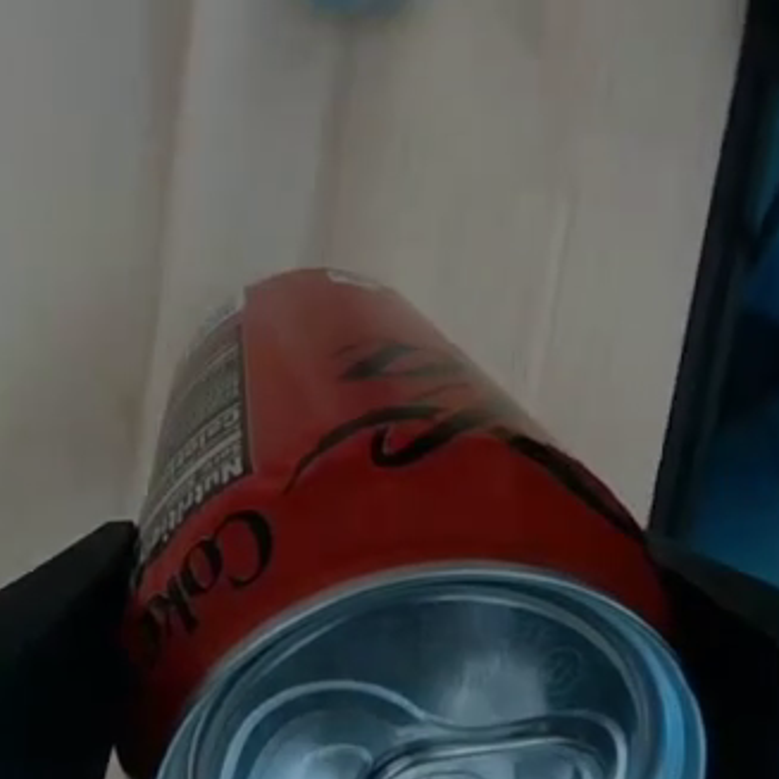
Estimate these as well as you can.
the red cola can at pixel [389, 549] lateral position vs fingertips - 0.4 cm left
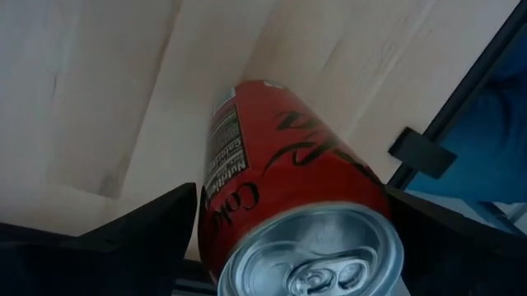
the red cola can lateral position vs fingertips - 0.4 cm left
